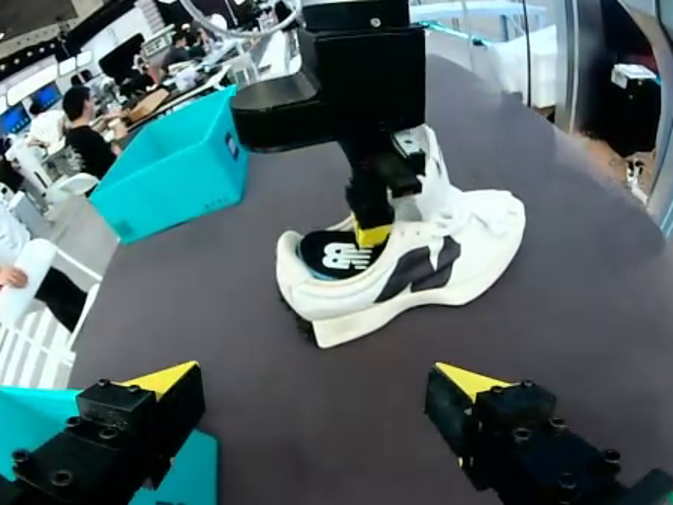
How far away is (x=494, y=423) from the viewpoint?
6.5cm

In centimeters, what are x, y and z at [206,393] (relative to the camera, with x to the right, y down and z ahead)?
(-14.7, 16.3, 31.8)

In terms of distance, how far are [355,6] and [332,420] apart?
31.8 centimetres

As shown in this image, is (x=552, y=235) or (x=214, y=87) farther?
(x=214, y=87)

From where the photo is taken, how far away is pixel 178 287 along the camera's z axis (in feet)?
1.476

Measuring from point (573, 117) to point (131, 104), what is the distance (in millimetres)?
3265

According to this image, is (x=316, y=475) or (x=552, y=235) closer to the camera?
(x=316, y=475)

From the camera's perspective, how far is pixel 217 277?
44.3cm

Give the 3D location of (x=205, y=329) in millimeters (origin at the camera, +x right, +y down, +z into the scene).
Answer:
(-171, 102, 382)

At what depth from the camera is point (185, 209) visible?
55.1 centimetres

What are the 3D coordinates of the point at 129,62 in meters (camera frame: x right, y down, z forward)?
(-3.758, -3.527, 4.167)

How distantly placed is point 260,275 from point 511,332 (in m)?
0.320

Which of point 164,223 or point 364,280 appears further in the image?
point 164,223

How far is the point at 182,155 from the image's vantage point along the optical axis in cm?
47.0

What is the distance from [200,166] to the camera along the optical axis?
1.620ft

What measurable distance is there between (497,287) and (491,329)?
53 mm

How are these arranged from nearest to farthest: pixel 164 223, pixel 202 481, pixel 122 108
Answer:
pixel 202 481 < pixel 164 223 < pixel 122 108

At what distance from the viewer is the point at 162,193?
515mm

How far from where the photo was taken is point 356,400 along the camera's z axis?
0.922ft

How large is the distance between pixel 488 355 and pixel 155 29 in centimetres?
736.2

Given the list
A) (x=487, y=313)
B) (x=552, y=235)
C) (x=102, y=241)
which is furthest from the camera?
(x=102, y=241)

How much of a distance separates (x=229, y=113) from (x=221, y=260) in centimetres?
34.2

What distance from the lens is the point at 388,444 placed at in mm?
245
